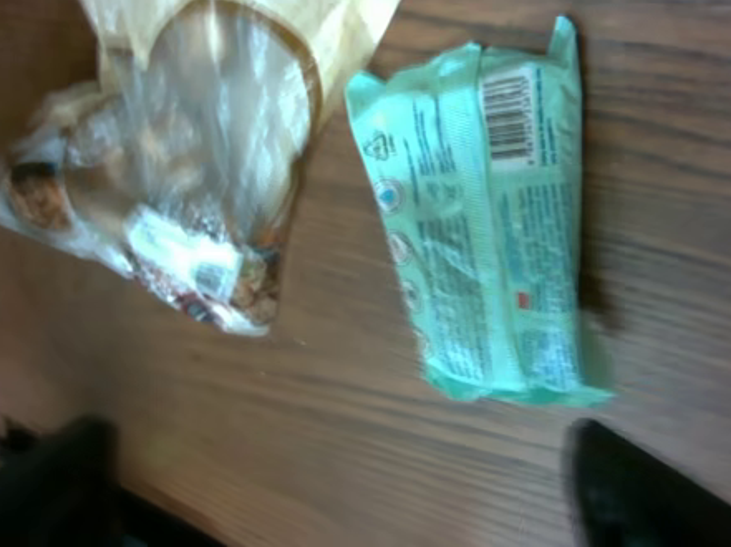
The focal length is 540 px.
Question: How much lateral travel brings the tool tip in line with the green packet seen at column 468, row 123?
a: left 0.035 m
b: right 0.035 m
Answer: b

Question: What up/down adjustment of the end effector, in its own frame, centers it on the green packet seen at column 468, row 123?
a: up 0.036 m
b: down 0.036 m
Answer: a

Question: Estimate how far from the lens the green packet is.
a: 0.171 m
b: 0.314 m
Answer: a

